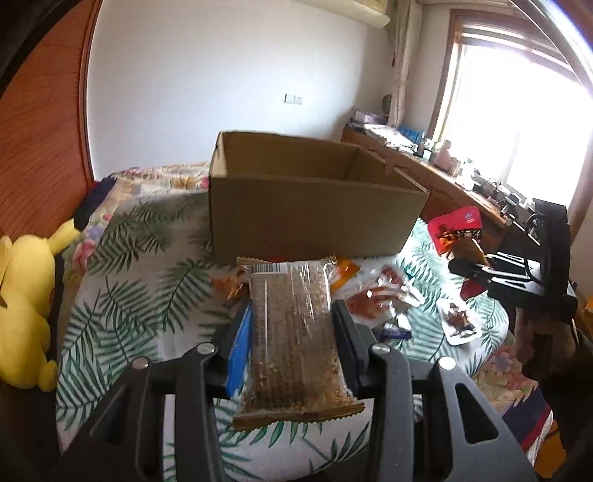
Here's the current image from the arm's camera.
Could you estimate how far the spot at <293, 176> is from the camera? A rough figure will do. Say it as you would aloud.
forty-seven centimetres

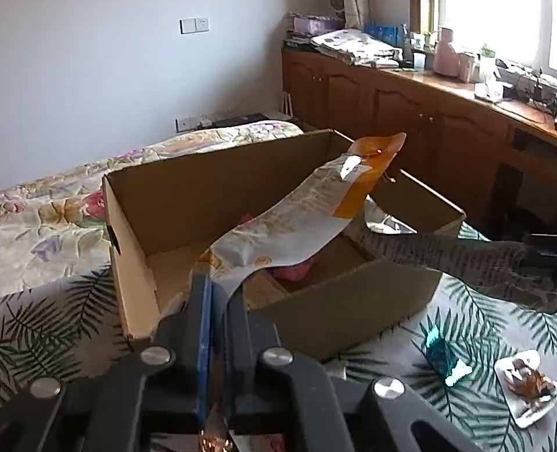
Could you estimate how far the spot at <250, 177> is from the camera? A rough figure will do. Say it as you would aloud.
forty-four centimetres

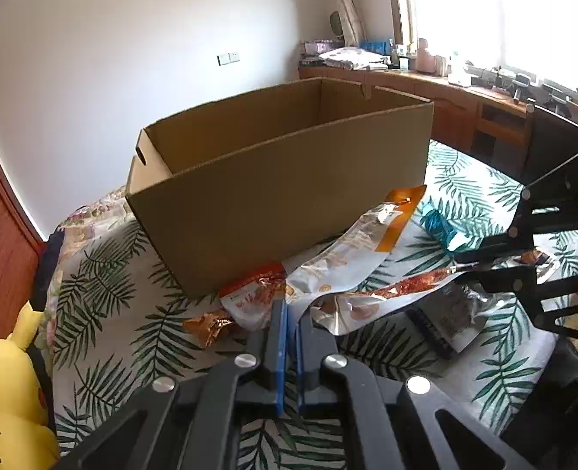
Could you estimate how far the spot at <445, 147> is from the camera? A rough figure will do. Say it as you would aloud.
forty-one centimetres

